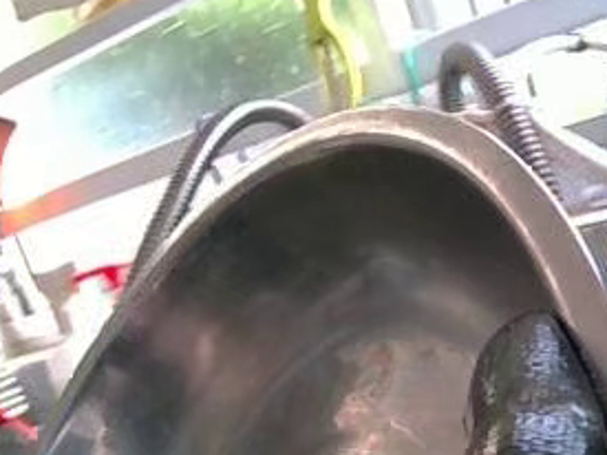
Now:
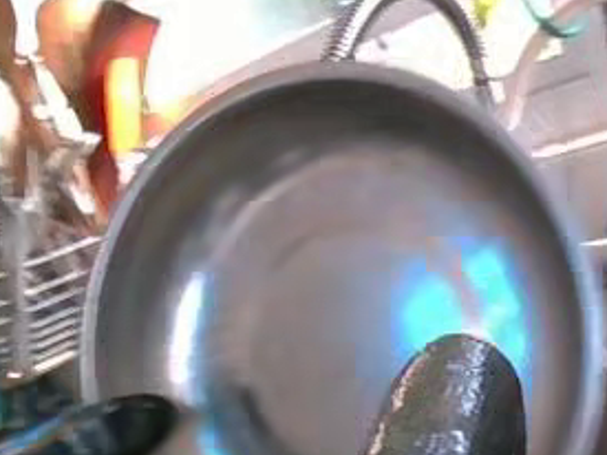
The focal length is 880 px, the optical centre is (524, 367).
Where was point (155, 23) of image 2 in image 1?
[10, 125]
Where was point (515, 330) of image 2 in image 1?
hidden
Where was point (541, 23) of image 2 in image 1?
hidden
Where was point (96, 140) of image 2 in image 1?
out of view
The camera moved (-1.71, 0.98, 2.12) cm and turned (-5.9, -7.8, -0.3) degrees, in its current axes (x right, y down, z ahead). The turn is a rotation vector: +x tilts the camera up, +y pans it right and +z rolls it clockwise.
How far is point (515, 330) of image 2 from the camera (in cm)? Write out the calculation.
Match in image 1: hidden, so can't triangulate
Estimated depth ~ 30.1 cm
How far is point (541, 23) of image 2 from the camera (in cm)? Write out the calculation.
Match in image 1: hidden, so can't triangulate
Estimated depth ~ 47.4 cm
